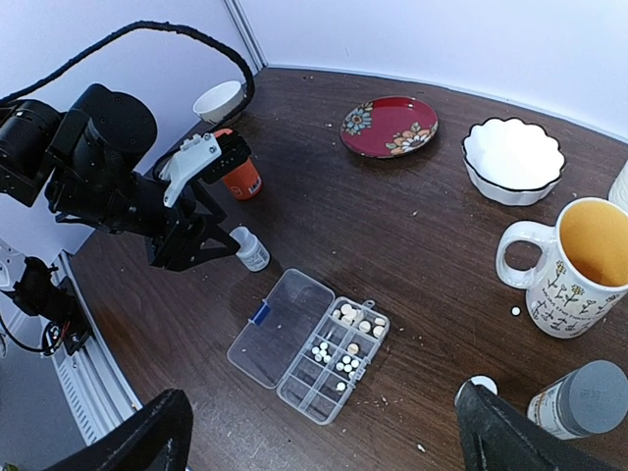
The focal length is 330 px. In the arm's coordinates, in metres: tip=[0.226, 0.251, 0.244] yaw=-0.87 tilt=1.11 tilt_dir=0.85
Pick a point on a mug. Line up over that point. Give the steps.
Mug: pixel (576, 282)
Where the gripper would land: (395, 439)
Gap right in the image ≈ 0.161 m
Gap up in the image ≈ 0.076 m
Image right, in the arm's axes = (cos(yaw), sin(yaw)) = (cos(-0.87), sin(-0.87)) = (0.645, -0.764)
Image up, in the arm's axes = (-sin(yaw), cos(yaw)) = (0.764, 0.645)
Move = gap right * image right + gap up * image up = 0.161 * (0.645, -0.764) + 0.076 * (0.764, 0.645) = (0.162, -0.074) m
New position = tip + move = (0.226, 0.251) + (0.162, -0.074) = (0.388, 0.177) m
Distance to move = sqrt(0.162^2 + (-0.074)^2) = 0.178 m
Lined up before moving (within 0.02 m)? 0.178 >= 0.02, so no
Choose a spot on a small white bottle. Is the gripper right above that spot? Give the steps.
Small white bottle: pixel (251, 254)
Where the gripper would land: (395, 439)
Gap right in the image ≈ -0.145 m
Gap up in the image ≈ 0.217 m
Image right, in the arm's axes = (cos(yaw), sin(yaw)) = (cos(-0.87), sin(-0.87)) = (0.645, -0.764)
Image up, in the arm's axes = (-sin(yaw), cos(yaw)) = (0.764, 0.645)
Move = gap right * image right + gap up * image up = -0.145 * (0.645, -0.764) + 0.217 * (0.764, 0.645) = (0.072, 0.251) m
New position = tip + move = (0.226, 0.251) + (0.072, 0.251) = (0.298, 0.502) m
Distance to move = sqrt(0.072^2 + 0.251^2) = 0.261 m
Lined up (within 0.02 m)? 0.261 >= 0.02, so no
